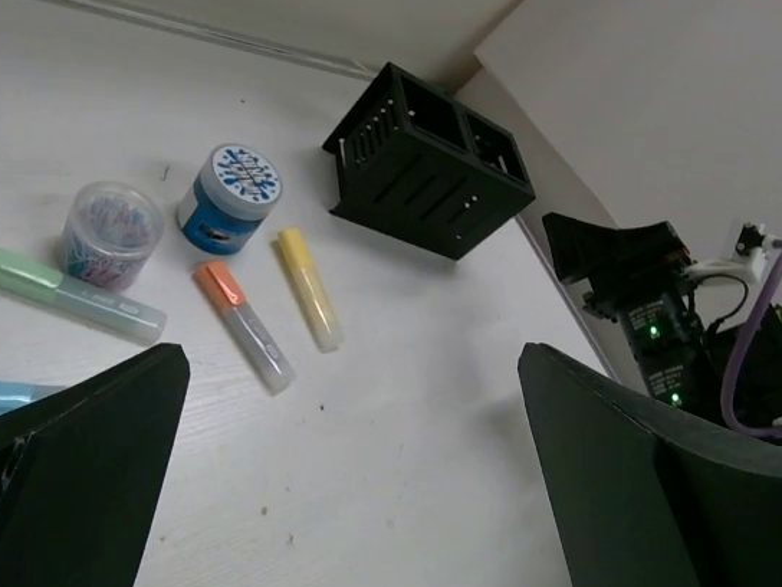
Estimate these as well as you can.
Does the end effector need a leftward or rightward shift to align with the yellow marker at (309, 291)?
left
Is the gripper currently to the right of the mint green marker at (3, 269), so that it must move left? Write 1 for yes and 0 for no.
1
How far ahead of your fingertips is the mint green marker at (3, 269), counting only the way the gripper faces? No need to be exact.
0.15 m
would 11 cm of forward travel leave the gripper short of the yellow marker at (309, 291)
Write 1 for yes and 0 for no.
1
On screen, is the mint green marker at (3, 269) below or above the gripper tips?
above
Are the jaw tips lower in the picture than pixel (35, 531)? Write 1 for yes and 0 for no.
0
